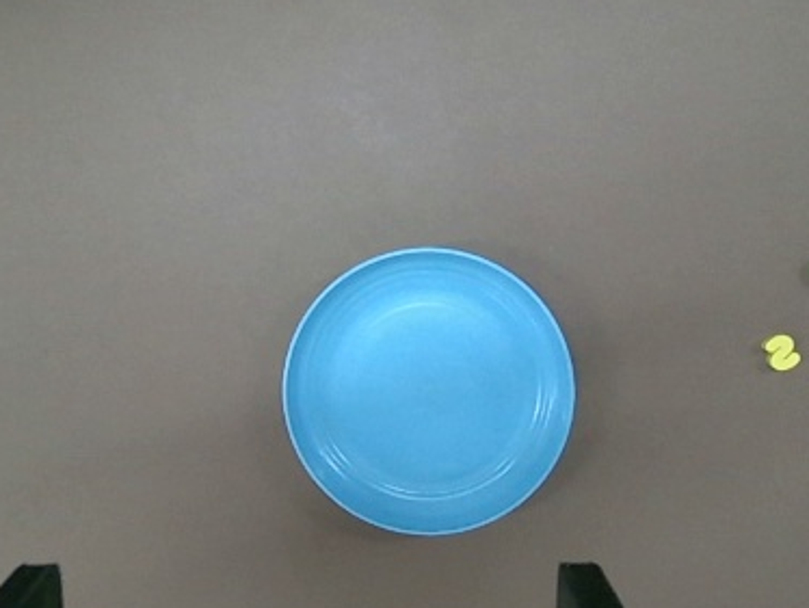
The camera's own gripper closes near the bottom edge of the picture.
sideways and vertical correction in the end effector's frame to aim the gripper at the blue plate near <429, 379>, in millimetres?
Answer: The gripper should go 54 millimetres to the right and 55 millimetres down.
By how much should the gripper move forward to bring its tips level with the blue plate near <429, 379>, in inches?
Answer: 17 inches forward.
